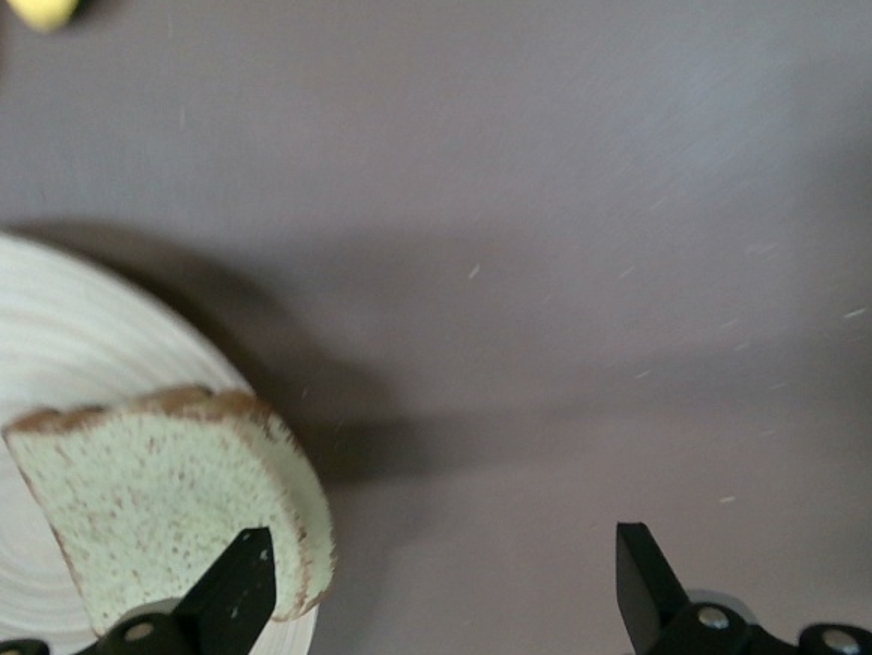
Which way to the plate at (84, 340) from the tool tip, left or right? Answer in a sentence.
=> Aligning the TCP with the plate at (84, 340) requires a shift to the left.
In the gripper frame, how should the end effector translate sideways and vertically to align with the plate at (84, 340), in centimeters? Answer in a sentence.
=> The sideways and vertical offset from the gripper's axis to the plate at (84, 340) is 16.6 cm left and 4.1 cm up.
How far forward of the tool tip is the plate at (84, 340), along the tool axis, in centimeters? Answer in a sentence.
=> Only counting the approach direction, the plate at (84, 340) is forward of the fingertip plane by 9.9 cm.
